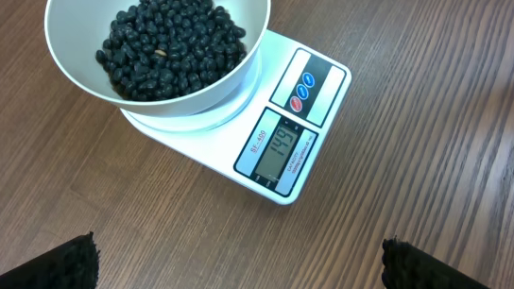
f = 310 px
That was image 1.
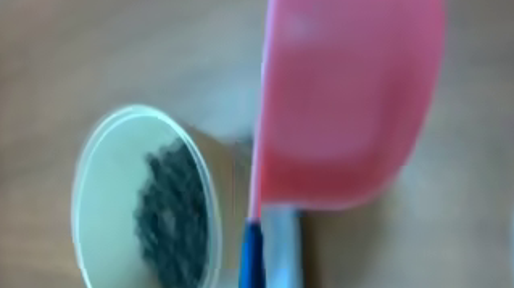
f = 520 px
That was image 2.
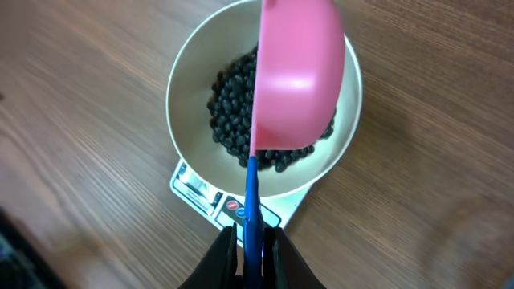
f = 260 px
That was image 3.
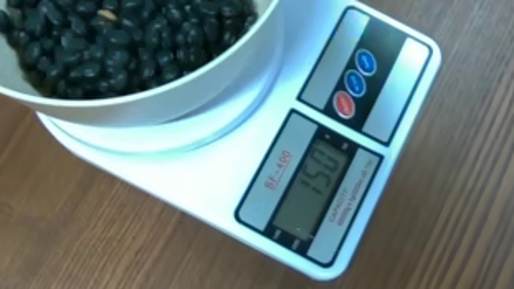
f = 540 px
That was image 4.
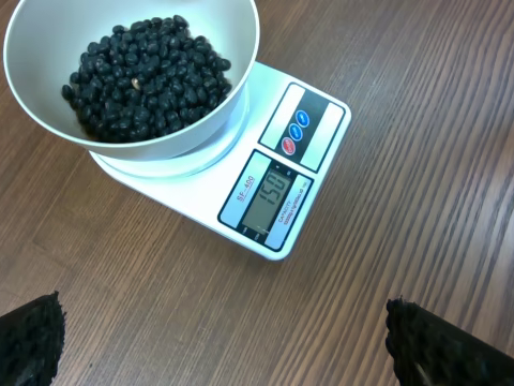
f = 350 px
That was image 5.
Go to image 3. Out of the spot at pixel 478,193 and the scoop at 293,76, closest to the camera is the scoop at 293,76.
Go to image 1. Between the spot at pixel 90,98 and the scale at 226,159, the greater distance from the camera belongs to the spot at pixel 90,98.
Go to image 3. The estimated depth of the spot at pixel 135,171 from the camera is 38.0 cm.
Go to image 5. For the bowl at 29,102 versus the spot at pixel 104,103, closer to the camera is the bowl at 29,102.
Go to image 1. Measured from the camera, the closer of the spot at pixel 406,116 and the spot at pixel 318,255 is the spot at pixel 318,255.
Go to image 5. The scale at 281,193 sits 28.2 cm from the camera.
